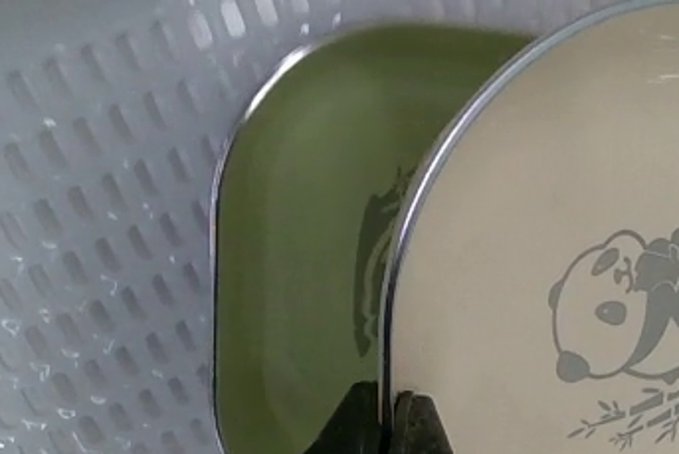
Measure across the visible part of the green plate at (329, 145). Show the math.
True size ≈ 12.2 cm
Edges: (221, 441), (410, 24)
Size in the image = sqrt((410 - 221)^2 + (441 - 24)^2) = 458 px
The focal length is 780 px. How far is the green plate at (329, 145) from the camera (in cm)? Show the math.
Depth = focal length * true size / size in the image = 780 * 12.2 / 458 = 20.8 cm
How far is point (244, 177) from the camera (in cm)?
21.1
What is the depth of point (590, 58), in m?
0.148
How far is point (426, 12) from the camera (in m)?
0.224
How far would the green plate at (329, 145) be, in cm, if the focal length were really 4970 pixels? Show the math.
Depth = focal length * true size / size in the image = 4970 * 12.2 / 458 = 132.4 cm
